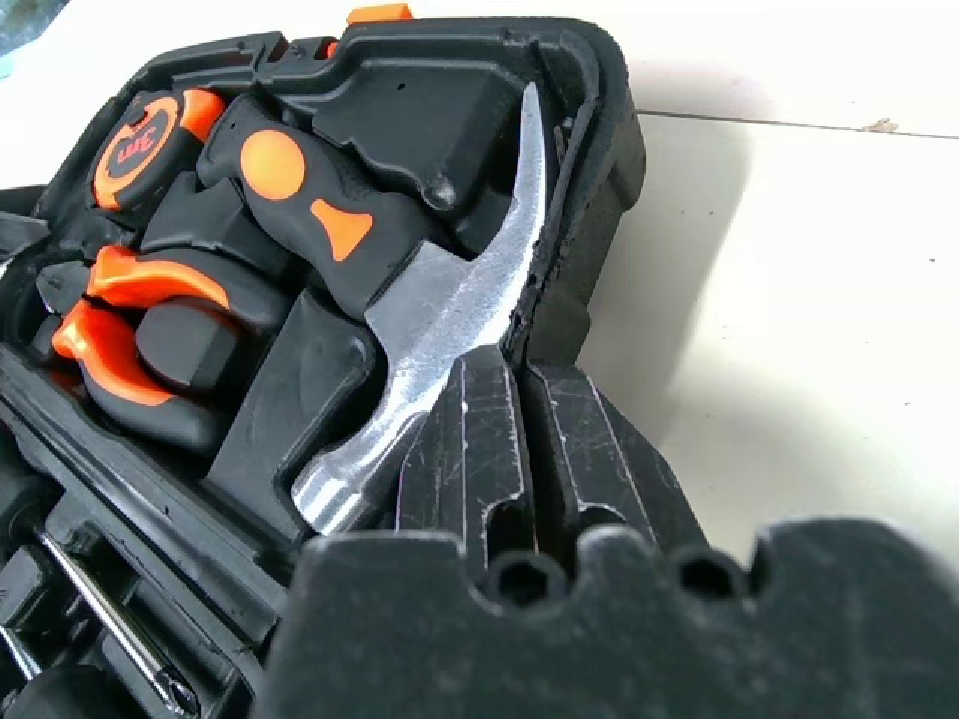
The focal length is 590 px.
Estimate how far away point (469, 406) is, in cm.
7.6
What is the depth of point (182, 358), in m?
0.154
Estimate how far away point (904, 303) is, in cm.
10.6
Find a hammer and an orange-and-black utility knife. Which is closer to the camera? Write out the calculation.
Hammer: pixel (430, 306), depth ≈ 11.6 cm
Orange-and-black utility knife: pixel (158, 138), depth ≈ 20.5 cm
Comparison: 11.6 < 20.5
Closer to the camera: hammer
